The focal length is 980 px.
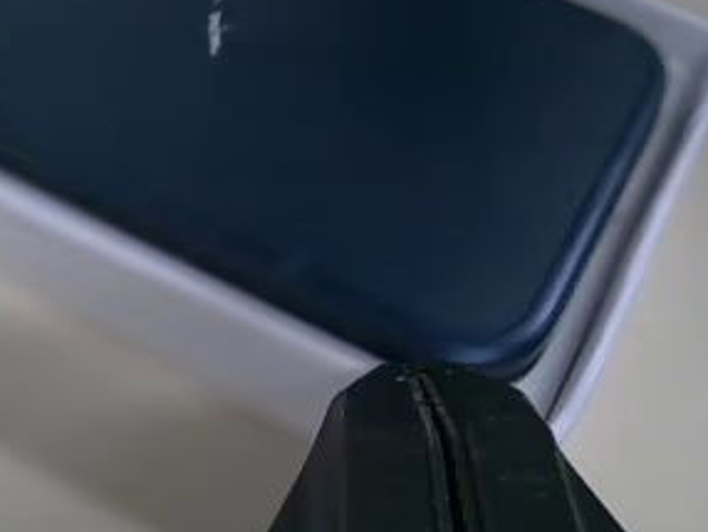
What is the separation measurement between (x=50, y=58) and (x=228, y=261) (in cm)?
4.1

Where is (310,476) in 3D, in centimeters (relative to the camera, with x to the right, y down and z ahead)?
(-0.4, 1.7, 7.7)

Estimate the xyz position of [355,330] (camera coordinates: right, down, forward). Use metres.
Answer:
(0.000, 0.007, 0.111)

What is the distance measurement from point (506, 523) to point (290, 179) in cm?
6.4

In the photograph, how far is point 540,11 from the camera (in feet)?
0.51

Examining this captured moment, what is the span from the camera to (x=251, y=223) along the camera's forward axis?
11.6 cm

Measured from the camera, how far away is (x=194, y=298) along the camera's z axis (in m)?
0.11

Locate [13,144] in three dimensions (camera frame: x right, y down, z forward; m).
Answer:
(-0.042, -0.015, 0.120)

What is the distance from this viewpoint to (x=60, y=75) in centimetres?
12.8

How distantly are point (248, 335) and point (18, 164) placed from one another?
0.118 feet

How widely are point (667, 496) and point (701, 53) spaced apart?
0.09 m

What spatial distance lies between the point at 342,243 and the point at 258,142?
0.062 feet

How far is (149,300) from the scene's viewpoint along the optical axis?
0.12 meters

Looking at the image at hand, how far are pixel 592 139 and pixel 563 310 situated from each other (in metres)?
0.03

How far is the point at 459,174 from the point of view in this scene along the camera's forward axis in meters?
0.13

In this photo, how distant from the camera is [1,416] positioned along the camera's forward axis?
118 mm

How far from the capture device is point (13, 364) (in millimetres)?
123

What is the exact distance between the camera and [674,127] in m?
0.16
